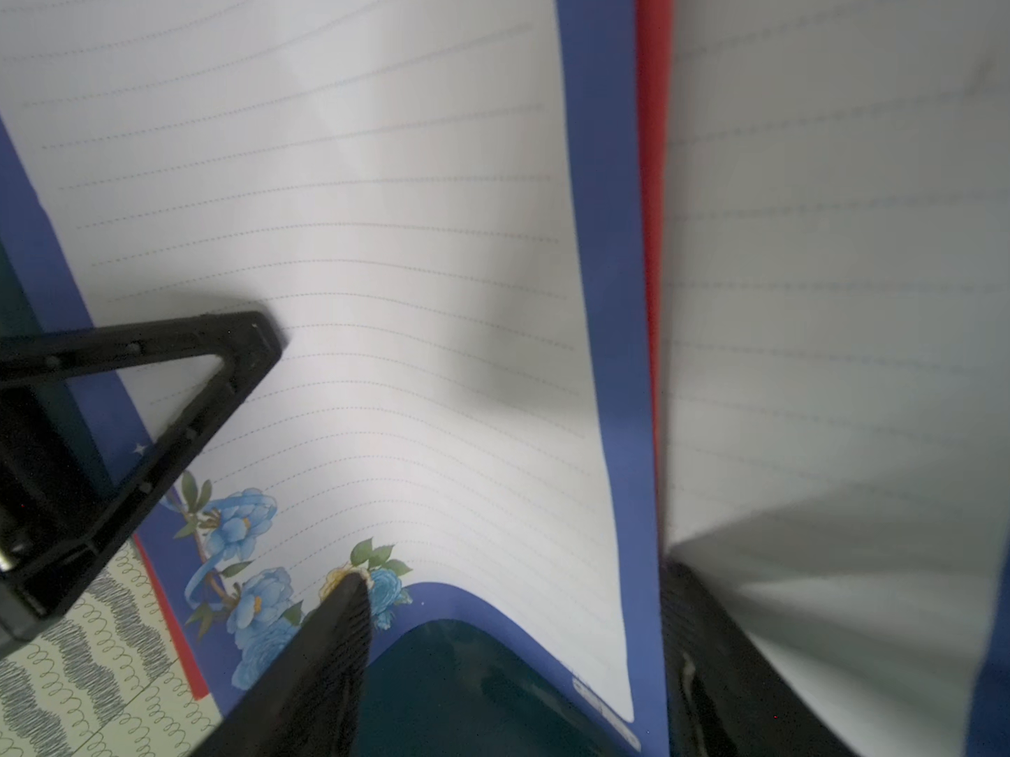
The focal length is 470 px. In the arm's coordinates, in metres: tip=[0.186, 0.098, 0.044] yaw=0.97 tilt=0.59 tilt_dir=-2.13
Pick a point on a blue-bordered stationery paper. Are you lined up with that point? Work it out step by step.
Blue-bordered stationery paper: at (318, 121)
Spot straight below the gripper: (559, 527)
Gap right in the picture ≈ -0.057 m
Gap up in the picture ≈ 0.078 m
Picture right, in the arm's axes = (cos(yaw), sin(yaw)) = (cos(0.97), sin(0.97)) = (0.565, 0.825)
Picture up, in the arm's axes = (-sin(yaw), cos(yaw)) = (-0.825, 0.565)
Move = gap right × picture right + gap up × picture up = -0.057 × (0.565, 0.825) + 0.078 × (-0.825, 0.565) = (-0.097, -0.003) m
New position = tip + move = (0.186, 0.098) + (-0.097, -0.003) = (0.089, 0.095) m
Distance to move = √((-0.097)² + (-0.003)²) = 0.097 m
Lined up (within 0.02 m)? 0.097 ≥ 0.02, so no
